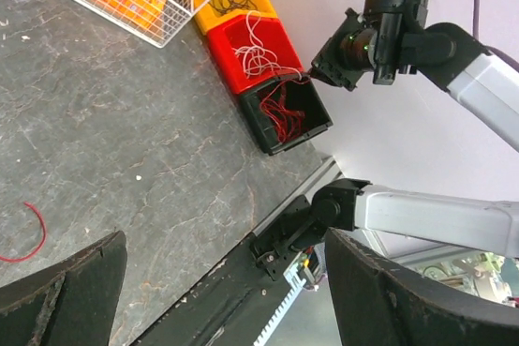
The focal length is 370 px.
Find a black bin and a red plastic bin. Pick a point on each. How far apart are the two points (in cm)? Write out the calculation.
Black bin: at (302, 97), depth ≈ 73.8 cm
Red plastic bin: at (229, 37), depth ≈ 64.2 cm
Offset across the image ≈ 16.7 cm
Depth offset = 73.8 - 64.2 = 9.6 cm
Distance = √(offset across the image² + depth offset²) = √(16.7² + 9.6²) = 19.3 cm
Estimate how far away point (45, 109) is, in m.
0.401
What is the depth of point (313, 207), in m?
0.547
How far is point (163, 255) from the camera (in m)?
0.442
